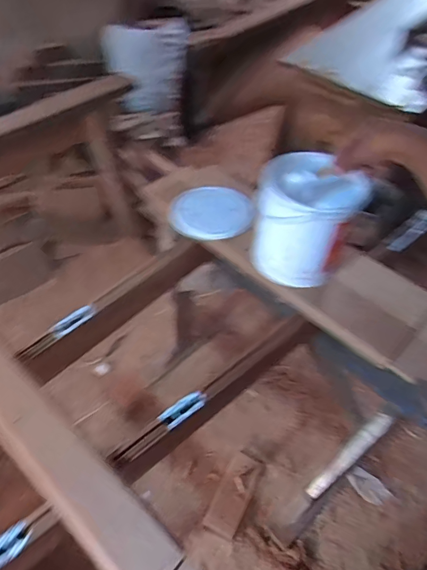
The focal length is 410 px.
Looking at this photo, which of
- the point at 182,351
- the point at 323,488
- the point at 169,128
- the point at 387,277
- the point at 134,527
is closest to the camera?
the point at 134,527

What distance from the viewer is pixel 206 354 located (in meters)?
1.661

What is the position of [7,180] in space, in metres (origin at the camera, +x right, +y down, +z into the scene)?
(-0.871, -0.441, 1.734)

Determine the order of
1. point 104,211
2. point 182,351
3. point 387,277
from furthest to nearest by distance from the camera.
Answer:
1. point 104,211
2. point 182,351
3. point 387,277

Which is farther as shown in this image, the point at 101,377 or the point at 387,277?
the point at 101,377

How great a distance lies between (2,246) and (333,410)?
143.8 cm

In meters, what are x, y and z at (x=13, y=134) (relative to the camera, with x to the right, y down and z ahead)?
(-0.800, -0.599, 1.640)

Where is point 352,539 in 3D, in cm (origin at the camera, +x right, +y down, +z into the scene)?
(41.8, 76.7, 123.8)

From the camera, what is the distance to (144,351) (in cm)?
167.0

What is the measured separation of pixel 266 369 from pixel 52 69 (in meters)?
1.892

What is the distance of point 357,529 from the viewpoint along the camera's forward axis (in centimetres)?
125.0

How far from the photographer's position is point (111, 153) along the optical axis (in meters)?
1.685

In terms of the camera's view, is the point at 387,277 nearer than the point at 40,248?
Yes

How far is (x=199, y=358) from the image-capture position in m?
1.658

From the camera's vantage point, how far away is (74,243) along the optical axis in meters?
1.964

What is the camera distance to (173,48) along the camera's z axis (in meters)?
2.389

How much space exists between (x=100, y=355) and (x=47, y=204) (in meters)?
0.741

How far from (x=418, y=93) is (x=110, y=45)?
143.3 cm

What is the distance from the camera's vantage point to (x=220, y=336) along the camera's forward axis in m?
1.661

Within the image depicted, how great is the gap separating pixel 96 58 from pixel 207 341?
1473 millimetres

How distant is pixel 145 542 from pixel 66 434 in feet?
0.604

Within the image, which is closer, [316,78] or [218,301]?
[316,78]

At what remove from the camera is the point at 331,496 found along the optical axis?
1.310 meters
